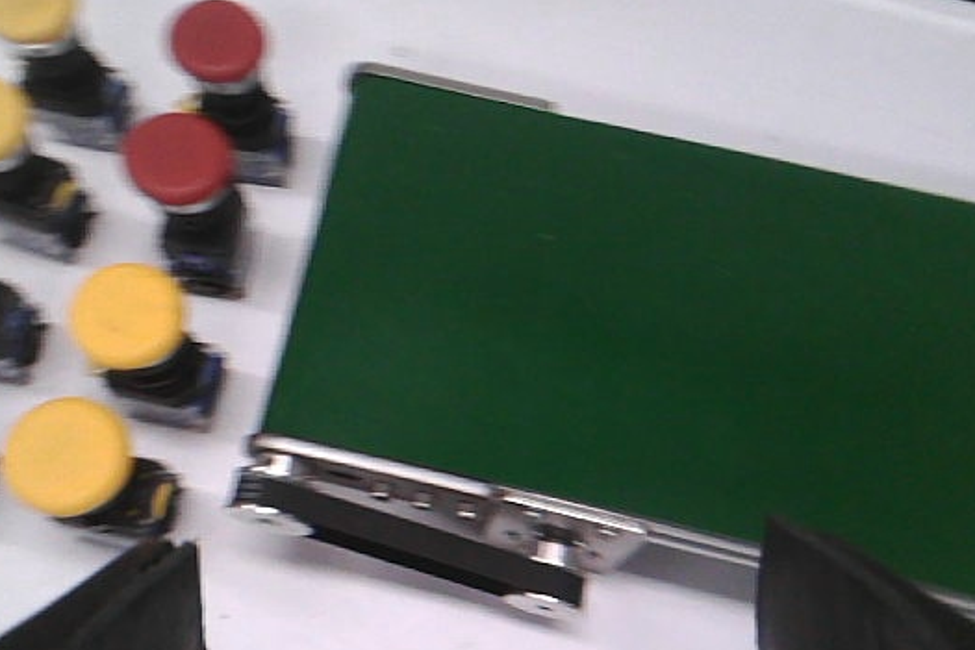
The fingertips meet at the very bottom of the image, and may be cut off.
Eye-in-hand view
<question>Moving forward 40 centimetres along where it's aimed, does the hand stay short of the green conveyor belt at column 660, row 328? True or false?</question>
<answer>False</answer>
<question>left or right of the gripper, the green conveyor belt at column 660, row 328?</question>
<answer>Right!</answer>
